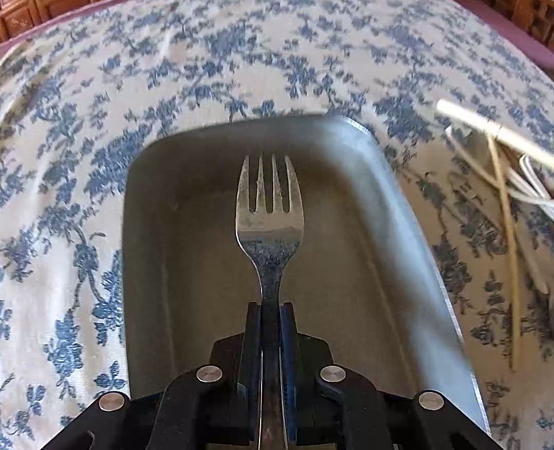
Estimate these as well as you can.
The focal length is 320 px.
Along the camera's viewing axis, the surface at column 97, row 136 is 22.7 cm out.
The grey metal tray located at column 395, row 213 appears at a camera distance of 13.9 cm.
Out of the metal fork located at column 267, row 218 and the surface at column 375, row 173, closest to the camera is the metal fork located at column 267, row 218.
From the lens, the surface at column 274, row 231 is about 12.7 cm away.
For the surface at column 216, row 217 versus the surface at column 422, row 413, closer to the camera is the surface at column 422, row 413.
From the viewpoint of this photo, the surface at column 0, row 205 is 19.0 cm away.
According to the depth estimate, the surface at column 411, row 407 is 6.4 cm from the camera.
